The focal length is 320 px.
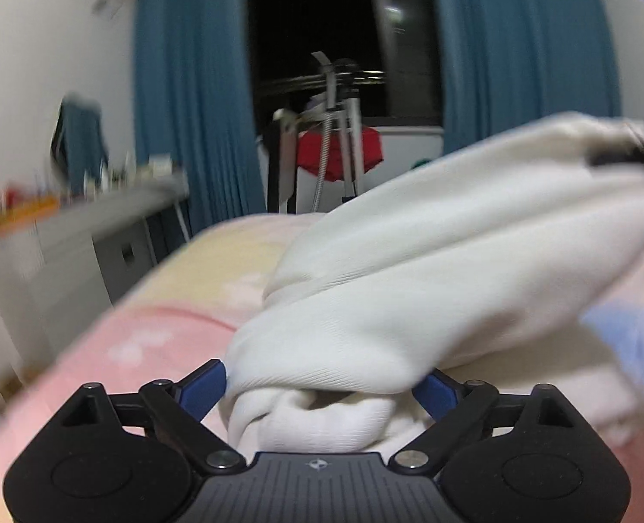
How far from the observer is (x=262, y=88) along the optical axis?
2.08 meters

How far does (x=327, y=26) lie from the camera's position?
5.935ft

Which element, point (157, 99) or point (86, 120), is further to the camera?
point (157, 99)

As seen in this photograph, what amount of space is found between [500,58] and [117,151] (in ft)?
8.08

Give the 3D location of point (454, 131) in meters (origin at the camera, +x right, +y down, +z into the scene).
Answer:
(0.738, -0.738, 1.583)

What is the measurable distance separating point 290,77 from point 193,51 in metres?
0.75

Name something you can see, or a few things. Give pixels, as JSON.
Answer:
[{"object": "white ribbed knit garment", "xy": [423, 290]}]

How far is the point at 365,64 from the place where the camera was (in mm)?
1872

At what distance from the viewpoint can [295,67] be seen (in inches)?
80.05

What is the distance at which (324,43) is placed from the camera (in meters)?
1.88

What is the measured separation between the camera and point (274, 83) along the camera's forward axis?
2115mm

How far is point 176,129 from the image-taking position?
2013 mm

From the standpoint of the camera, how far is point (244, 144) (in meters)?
1.98

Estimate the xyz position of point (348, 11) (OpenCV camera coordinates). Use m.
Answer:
(0.181, -1.727, 1.708)

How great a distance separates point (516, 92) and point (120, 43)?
2.63 m

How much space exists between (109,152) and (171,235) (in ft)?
2.69

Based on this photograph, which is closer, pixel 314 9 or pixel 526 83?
pixel 526 83

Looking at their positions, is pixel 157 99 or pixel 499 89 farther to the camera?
pixel 157 99
